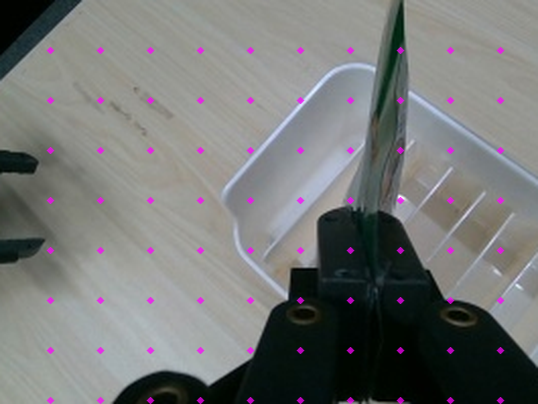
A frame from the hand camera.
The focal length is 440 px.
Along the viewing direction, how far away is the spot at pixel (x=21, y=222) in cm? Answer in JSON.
{"result_cm": 40}

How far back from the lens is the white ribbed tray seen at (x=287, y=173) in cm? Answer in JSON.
{"result_cm": 31}

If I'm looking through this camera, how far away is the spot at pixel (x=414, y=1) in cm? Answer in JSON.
{"result_cm": 38}

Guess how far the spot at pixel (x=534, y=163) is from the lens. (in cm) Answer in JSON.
{"result_cm": 32}

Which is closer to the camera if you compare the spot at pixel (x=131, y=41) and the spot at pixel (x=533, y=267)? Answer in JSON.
{"result": "spot at pixel (x=533, y=267)"}

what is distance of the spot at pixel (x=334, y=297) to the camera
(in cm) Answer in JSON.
{"result_cm": 8}

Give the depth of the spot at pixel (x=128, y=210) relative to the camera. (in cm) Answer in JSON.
{"result_cm": 38}

